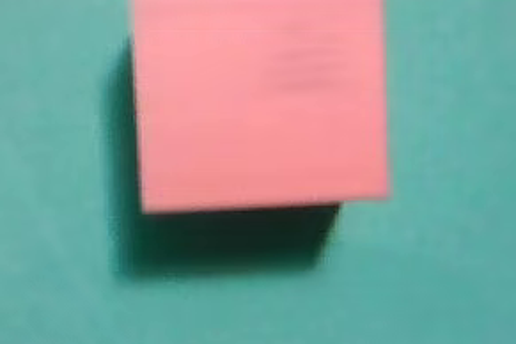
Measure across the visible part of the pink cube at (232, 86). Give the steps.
Actual span ≈ 2.9 cm
Opposite edges: (135, 90), (383, 80)
Span in pixels = √((383 − 135)² + (90 − 80)²) = 248 px
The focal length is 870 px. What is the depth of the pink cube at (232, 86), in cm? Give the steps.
Depth = focal length × actual span ÷ span in pixels = 870 × 2.9 ÷ 248 = 10.2 cm
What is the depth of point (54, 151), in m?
0.133
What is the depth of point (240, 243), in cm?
13.5
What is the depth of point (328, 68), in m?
0.102
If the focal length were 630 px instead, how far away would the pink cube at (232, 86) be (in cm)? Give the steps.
Depth = focal length × actual span ÷ span in pixels = 630 × 2.9 ÷ 248 = 7.4 cm
